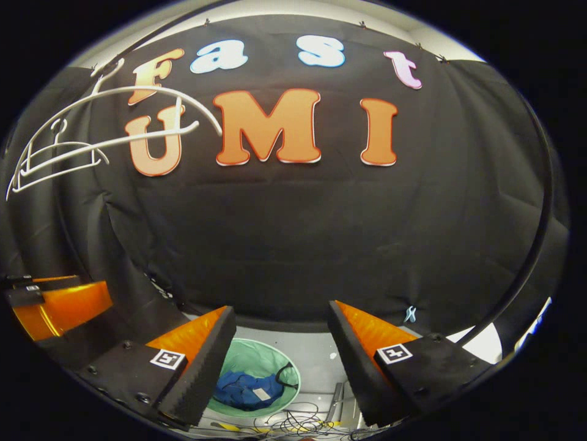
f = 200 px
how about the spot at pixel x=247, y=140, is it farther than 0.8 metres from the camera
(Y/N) N
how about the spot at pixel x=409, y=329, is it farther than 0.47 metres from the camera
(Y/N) Y
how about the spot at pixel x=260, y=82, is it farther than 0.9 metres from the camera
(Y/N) N
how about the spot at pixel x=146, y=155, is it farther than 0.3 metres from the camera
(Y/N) Y
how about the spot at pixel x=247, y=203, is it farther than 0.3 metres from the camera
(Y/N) Y
